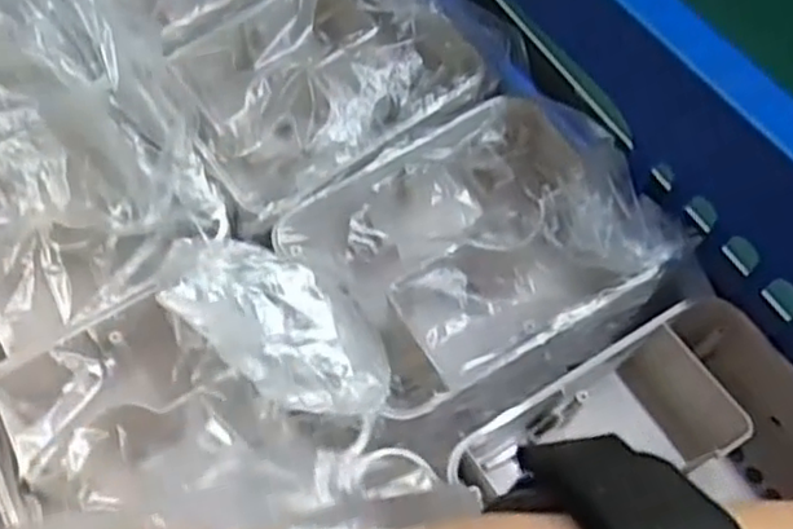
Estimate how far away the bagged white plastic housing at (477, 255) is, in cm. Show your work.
Endpoints: (387, 403), (681, 231)
Real size ≈ 13.8 cm
Size in the image = √((681 − 387)² + (403 − 231)²) = 341 px
Focal length ≈ 820 px
Depth = focal length × real size / size in the image = 820 × 13.8 / 341 = 33.2 cm
